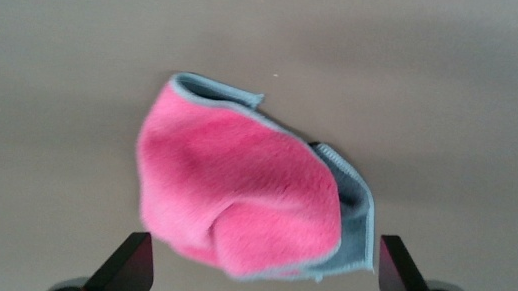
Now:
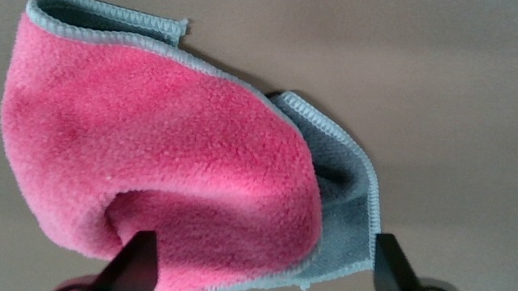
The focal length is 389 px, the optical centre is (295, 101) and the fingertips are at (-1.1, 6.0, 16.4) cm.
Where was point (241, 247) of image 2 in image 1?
[291, 243]
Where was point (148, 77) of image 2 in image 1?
[238, 130]
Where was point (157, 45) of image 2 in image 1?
[245, 109]
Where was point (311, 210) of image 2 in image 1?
[337, 221]
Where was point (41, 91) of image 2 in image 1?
[167, 134]
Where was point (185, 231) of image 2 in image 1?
[257, 230]
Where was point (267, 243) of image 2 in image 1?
[309, 241]
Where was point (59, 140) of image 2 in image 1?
[186, 167]
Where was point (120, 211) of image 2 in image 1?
[224, 214]
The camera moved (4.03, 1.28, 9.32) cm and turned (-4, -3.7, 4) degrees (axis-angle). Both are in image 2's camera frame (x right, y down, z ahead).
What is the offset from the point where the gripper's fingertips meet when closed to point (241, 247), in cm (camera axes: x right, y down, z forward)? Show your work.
In image 1: (291, 243)
Lens distortion: small
Corrected for the turn = (291, 243) rotated by (4, 3.7, -4) degrees = (325, 212)
Disparity in x = 325 - 241 = 84 px
Pixels from centre = 325 - 295 = 30 px
Depth = (focal length · move right - pixels from centre · move ahead) / disparity = (389 · 4.03 - 30 · 9.32) / 84 = (1567.67 - 279.6) / 84 = 1288.07 / 84 = 15.3 cm
Right of the camera = (x - centre x) · depth / focal length = (241 - 295) · 15.3 / 389 = -2.1 cm
Down from the camera = (y - centre y) · depth / focal length = (247 - 101) · 15.3 / 389 = 5.7 cm
From the fingertips = (right, down, depth) - fingertips = (-2.1, 5.7, 15.3) - (-1.1, 6.0, 16.4) = (-1.0, -0.3, -1.1) cm
Between the fingers? yes
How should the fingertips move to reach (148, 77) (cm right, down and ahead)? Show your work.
In image 1: (238, 130)
Lens distortion: small
Corrected for the turn = (238, 130) rotated by (4, 3.7, -4) degrees = (265, 106)
Disparity in x = 265 - 148 = 117 px
Pixels from centre = 265 - 295 = -30 px
Depth = (focal length · move right - pixels from centre · move ahead) / disparity = (389 · 4.03 - (-30) · 9.32) / 117 = (1567.67 - (-279.6)) / 117 = 1847.27 / 117 = 15.8 cm
Right of the camera = (x - centre x) · depth / focal length = (148 - 295) · 15.8 / 389 = -6.0 cm
Down from the camera = (y - centre y) · depth / focal length = (77 - 101) · 15.8 / 389 = -1.0 cm
From the fingertips = (right, down, depth) - fingertips = (-6.0, -1.0, 15.8) - (-1.1, 6.0, 16.4) = (-4.9, -7.0, -0.6) cm
Between the fingers? no
